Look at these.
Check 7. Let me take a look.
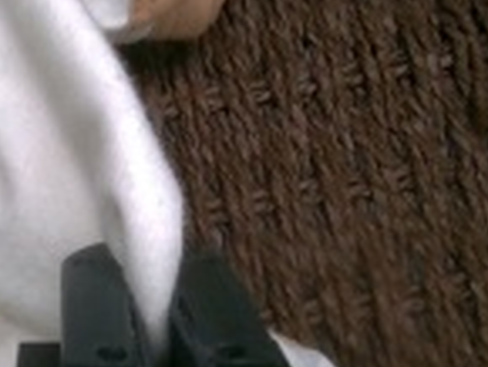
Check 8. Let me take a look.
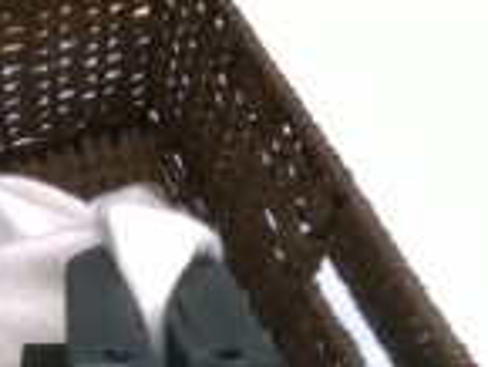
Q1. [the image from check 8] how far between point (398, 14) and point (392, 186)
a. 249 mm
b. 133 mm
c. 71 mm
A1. b. 133 mm

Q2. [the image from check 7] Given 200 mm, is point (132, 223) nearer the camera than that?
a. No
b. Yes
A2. b. Yes

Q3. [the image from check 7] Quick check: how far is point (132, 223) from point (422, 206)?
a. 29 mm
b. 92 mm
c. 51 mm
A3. b. 92 mm

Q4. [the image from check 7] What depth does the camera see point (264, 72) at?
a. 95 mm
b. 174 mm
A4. b. 174 mm

